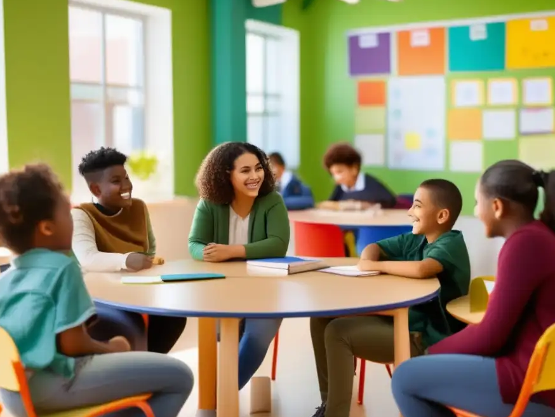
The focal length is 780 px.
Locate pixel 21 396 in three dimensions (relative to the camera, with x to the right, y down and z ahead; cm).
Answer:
(-62, 46, 189)

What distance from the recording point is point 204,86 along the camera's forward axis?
6367 mm

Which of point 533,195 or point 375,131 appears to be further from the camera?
point 375,131

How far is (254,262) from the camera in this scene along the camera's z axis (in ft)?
9.57

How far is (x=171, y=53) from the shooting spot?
19.7 feet

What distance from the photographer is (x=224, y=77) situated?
627 cm

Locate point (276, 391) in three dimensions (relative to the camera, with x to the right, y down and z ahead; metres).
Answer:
(0.00, 0.84, 3.57)

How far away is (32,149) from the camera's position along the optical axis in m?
4.85

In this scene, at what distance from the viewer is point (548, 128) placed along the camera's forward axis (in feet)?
21.8

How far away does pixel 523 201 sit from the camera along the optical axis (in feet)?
6.83

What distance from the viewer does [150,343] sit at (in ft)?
9.99

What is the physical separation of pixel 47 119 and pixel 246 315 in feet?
10.6

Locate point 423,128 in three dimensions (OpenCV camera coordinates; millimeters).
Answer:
(1357, -748, 7225)

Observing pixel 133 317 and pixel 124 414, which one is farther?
pixel 133 317

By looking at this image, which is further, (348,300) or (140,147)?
(140,147)

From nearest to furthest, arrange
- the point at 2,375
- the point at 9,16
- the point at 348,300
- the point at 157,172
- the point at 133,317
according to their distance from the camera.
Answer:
the point at 2,375
the point at 348,300
the point at 133,317
the point at 9,16
the point at 157,172

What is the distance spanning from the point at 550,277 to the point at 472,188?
203 inches

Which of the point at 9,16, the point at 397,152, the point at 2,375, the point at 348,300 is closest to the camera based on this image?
the point at 2,375

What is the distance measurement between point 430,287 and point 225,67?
13.4 ft

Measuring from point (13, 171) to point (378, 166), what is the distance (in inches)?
227

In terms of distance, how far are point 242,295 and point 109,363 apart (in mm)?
541

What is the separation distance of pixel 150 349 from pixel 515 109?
4.74 meters

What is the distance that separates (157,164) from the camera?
5794 millimetres
